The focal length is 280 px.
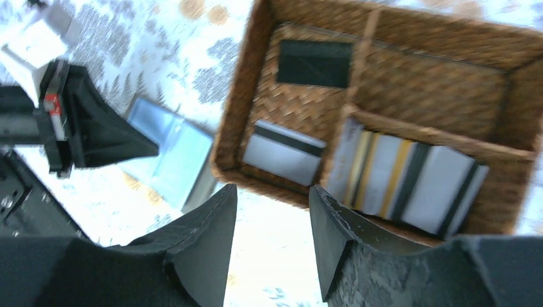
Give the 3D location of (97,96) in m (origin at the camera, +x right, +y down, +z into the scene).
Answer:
(-0.179, -0.061, 0.277)

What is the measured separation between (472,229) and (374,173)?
4.34 inches

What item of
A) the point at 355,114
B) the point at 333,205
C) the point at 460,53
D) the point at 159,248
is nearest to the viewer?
the point at 159,248

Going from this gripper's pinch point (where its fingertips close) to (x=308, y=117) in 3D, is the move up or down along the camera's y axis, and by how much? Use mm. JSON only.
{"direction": "up", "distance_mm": 64}

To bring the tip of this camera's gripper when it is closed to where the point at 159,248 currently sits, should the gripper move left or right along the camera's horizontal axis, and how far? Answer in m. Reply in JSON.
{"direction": "left", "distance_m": 0.026}

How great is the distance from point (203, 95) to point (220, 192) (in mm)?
251

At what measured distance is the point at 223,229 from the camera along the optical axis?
4.20 inches

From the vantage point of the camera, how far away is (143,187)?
370 millimetres

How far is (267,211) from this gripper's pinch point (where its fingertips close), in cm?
19.2

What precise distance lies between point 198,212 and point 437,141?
0.236 metres

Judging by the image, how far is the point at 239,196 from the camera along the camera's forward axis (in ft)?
1.124

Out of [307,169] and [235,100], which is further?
[307,169]

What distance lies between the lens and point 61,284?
3.2 centimetres

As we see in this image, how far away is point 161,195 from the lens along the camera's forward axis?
0.354 m

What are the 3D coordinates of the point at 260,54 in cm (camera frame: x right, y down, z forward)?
(-1.5, -11.4, 30.6)

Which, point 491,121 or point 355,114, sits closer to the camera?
point 355,114

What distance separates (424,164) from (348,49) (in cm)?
15.0

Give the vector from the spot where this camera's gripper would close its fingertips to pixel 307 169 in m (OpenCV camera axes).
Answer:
(0.040, -0.003, 0.174)

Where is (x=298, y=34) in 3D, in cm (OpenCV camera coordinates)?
(2.9, -14.4, 32.3)

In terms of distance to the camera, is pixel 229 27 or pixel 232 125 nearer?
pixel 232 125

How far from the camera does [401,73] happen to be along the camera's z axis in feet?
0.990

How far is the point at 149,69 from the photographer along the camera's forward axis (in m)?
0.367

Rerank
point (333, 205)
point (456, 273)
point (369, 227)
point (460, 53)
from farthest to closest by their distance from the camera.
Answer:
point (460, 53) → point (333, 205) → point (369, 227) → point (456, 273)

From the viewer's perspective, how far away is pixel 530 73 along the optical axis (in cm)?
25.5

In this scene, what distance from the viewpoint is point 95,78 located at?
0.385 meters

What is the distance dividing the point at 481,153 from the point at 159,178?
35.1 cm

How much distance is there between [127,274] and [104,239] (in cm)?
41.1
